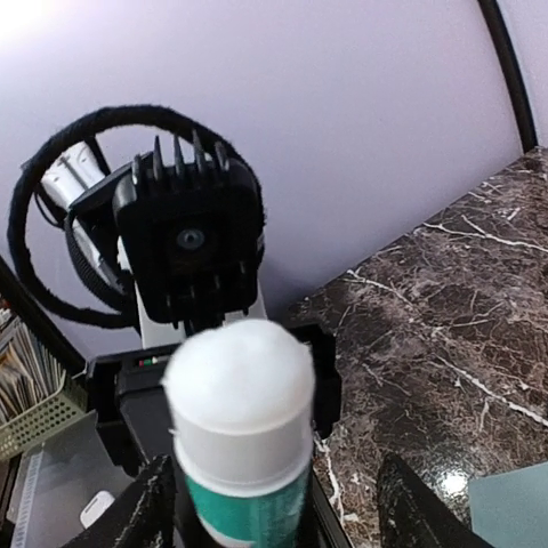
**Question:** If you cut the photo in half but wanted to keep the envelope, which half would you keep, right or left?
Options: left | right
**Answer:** right

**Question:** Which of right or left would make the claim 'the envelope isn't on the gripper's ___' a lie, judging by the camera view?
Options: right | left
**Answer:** right

